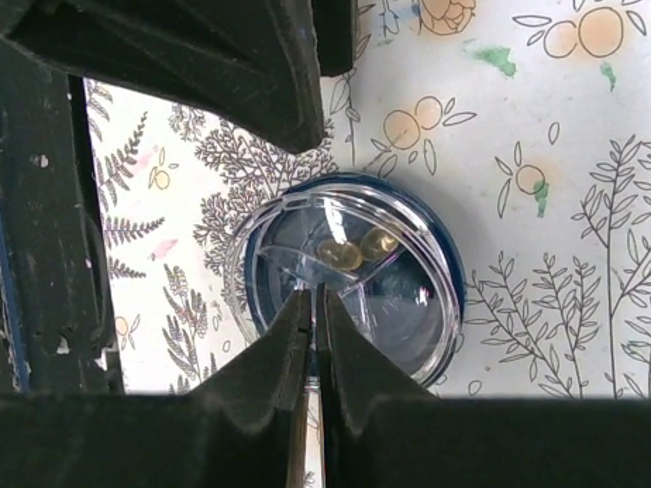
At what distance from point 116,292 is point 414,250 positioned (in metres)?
0.14

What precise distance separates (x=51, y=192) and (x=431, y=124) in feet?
0.60

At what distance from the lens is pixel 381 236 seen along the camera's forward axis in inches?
6.93

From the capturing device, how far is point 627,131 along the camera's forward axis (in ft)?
0.48

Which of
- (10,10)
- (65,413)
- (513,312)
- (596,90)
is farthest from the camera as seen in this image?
(513,312)

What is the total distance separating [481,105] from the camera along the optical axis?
0.535 ft

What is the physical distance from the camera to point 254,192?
0.20 meters

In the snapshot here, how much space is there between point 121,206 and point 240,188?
2.44 inches

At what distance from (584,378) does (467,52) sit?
0.336 ft

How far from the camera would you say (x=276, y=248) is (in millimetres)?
195

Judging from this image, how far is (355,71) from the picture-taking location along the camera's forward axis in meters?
0.18

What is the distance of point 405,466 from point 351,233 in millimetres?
144

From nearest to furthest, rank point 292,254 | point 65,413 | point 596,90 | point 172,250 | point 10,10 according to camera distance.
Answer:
point 65,413 → point 10,10 → point 596,90 → point 292,254 → point 172,250

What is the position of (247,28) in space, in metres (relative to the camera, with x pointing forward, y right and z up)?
(0.113, -0.016, 0.044)

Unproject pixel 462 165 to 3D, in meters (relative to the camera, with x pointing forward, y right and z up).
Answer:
(0.169, 0.042, 0.024)

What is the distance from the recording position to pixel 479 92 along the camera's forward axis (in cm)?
16.2

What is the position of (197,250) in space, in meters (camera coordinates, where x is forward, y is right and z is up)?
(0.221, -0.051, -0.002)

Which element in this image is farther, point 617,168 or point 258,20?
point 617,168

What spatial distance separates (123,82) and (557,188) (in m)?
0.12

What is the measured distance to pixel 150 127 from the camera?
21.9 cm

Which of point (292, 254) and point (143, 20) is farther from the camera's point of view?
point (292, 254)

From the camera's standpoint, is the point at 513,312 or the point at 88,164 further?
the point at 88,164

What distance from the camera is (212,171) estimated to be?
210mm
